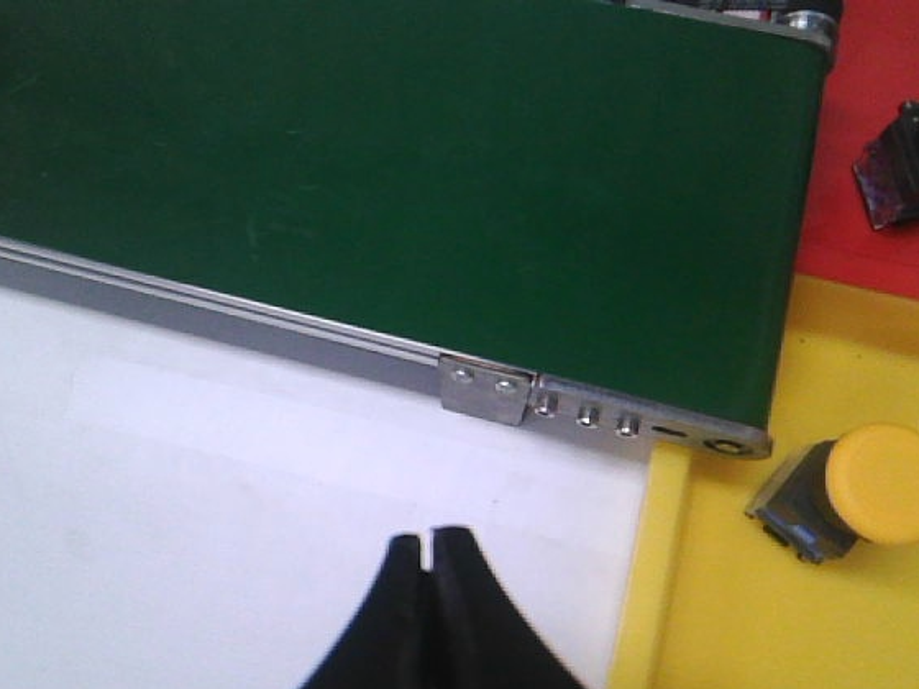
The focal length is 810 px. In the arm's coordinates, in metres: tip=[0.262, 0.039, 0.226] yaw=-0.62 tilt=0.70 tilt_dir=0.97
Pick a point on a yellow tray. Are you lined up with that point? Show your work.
Yellow tray: pixel (770, 668)
Where the gripper would land if lowered straight down: (453, 637)
Error right in the picture ≈ 0.119 m
Error up in the picture ≈ -0.012 m
Picture right, in the arm's axes = (cos(yaw), sin(yaw)) = (cos(-0.62), sin(-0.62)) = (0.814, -0.581)
Picture up, in the arm's axes = (-sin(yaw), cos(yaw)) = (0.581, 0.814)
Move = error right · picture right + error up · picture up = 0.119 · (0.814, -0.581) + (-0.012) · (0.581, 0.814) = (0.090, -0.079) m
New position = tip + move = (0.262, 0.039) + (0.090, -0.079) = (0.352, -0.040) m
Distance to move = √(0.090² + (-0.079)²) = 0.120 m
Lined up (within 0.02 m)? 0.120 ≥ 0.02, so no
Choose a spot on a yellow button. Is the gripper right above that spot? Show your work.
Yellow button: pixel (886, 476)
Where the gripper would land if lowered straight down: (453, 637)
Error right in the picture ≈ 0.136 m
Error up in the picture ≈ 0.044 m
Picture right, in the arm's axes = (cos(yaw), sin(yaw)) = (cos(-0.62), sin(-0.62)) = (0.814, -0.581)
Picture up, in the arm's axes = (-sin(yaw), cos(yaw)) = (0.581, 0.814)
Move = error right · picture right + error up · picture up = 0.136 · (0.814, -0.581) + 0.044 · (0.581, 0.814) = (0.136, -0.043) m
New position = tip + move = (0.262, 0.039) + (0.136, -0.043) = (0.398, -0.004) m
Distance to move = √(0.136² + (-0.043)²) = 0.143 m
Lined up (within 0.02 m)? 0.143 ≥ 0.02, so no
